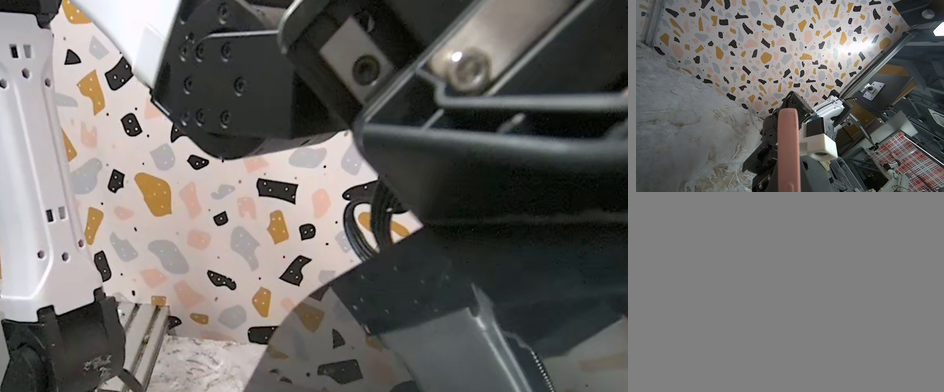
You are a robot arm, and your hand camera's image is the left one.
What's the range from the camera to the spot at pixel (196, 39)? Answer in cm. 22.7 cm from the camera.
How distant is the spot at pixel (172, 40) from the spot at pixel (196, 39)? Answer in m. Estimated: 0.014 m.
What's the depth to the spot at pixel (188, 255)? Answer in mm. The depth is 712 mm.
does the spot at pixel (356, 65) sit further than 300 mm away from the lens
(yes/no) No.
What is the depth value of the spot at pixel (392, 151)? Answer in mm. 101 mm from the camera.
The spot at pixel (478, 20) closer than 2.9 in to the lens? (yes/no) No.
